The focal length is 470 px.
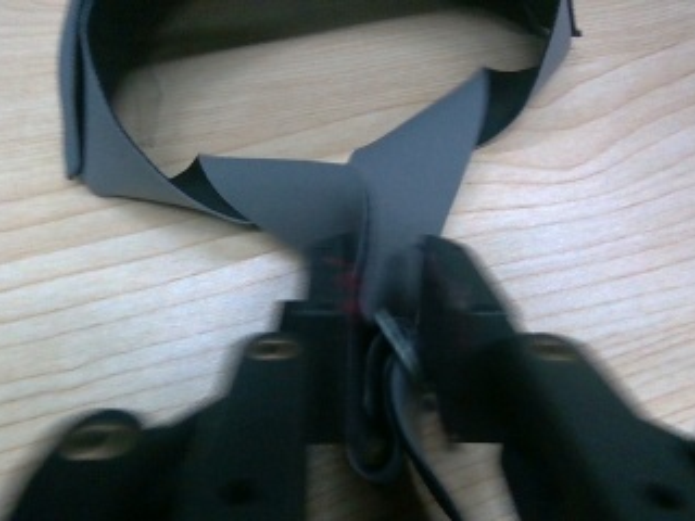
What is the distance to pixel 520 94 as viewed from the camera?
14.3 centimetres

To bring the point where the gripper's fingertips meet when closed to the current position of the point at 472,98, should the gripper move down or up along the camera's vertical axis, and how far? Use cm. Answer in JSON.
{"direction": "up", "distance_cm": 5.2}

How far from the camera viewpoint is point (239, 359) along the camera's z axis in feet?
0.226

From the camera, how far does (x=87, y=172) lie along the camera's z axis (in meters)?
0.131

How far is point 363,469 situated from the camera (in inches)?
3.24

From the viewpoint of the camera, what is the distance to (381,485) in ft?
0.271

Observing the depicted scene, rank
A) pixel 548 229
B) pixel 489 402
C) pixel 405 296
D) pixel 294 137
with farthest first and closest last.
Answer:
pixel 294 137
pixel 548 229
pixel 405 296
pixel 489 402

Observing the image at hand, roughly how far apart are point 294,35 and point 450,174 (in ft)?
0.302

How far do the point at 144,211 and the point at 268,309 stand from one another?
0.159 ft

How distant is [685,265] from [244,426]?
0.114m

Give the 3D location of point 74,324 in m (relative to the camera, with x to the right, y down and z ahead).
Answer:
(-0.067, 0.016, 0.115)

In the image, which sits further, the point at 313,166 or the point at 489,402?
the point at 313,166

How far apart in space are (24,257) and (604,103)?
0.572 feet

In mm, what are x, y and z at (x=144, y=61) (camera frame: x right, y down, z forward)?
(-72, -71, 166)

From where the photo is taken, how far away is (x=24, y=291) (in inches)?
4.72

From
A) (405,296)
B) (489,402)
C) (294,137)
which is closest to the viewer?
(489,402)

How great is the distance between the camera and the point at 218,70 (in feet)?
0.530

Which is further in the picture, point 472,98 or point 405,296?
point 472,98

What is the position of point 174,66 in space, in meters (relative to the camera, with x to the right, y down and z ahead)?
(-0.061, -0.068, 0.164)

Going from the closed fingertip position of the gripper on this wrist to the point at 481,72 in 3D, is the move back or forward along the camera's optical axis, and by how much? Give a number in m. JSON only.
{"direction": "forward", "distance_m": 0.035}

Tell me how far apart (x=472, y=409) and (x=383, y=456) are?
0.019 meters

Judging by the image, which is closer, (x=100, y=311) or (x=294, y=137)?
(x=100, y=311)

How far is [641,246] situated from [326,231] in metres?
0.080

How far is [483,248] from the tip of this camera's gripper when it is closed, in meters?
0.030

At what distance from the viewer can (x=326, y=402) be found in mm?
77

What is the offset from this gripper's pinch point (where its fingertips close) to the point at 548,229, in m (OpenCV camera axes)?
(0.044, -0.016, 0.010)

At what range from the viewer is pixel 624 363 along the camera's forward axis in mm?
105
